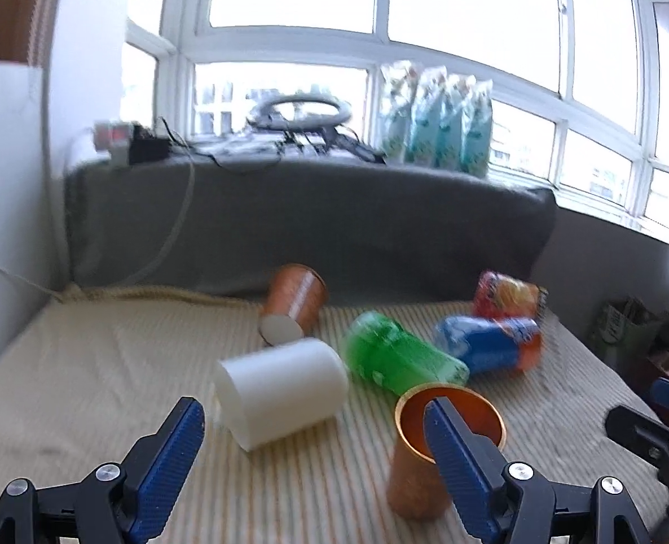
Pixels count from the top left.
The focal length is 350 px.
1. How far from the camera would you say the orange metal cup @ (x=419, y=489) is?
~0.177 metres
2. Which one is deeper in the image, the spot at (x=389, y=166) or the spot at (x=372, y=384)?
the spot at (x=389, y=166)
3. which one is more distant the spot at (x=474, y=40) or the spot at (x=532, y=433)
the spot at (x=474, y=40)
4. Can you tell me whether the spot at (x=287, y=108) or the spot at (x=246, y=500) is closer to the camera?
the spot at (x=246, y=500)
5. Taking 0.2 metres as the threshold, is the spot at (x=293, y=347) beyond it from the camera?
yep
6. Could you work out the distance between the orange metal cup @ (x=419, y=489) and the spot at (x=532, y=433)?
~0.177 metres
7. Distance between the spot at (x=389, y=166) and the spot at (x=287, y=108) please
~0.459 metres
